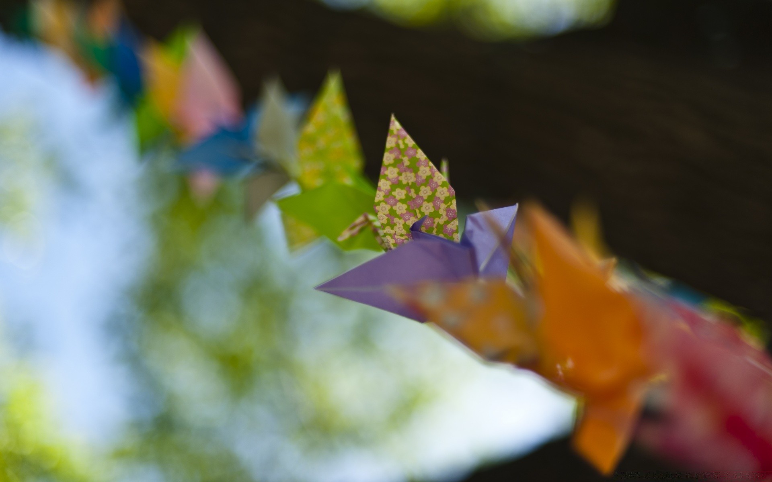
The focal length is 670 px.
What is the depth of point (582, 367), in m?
0.19
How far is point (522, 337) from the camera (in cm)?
18.6
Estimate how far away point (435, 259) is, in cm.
18.9
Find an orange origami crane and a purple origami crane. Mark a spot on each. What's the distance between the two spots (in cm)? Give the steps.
Orange origami crane: at (556, 331), depth: about 18.4 cm
Purple origami crane: at (432, 261), depth: about 19.0 cm
Gap in the image plane: about 3.9 cm
Depth gap = 19.0 - 18.4 = 0.6 cm
Total distance = sqrt(gap in the image plane^2 + depth gap^2) = sqrt(3.9^2 + 0.6^2) = 3.9 cm
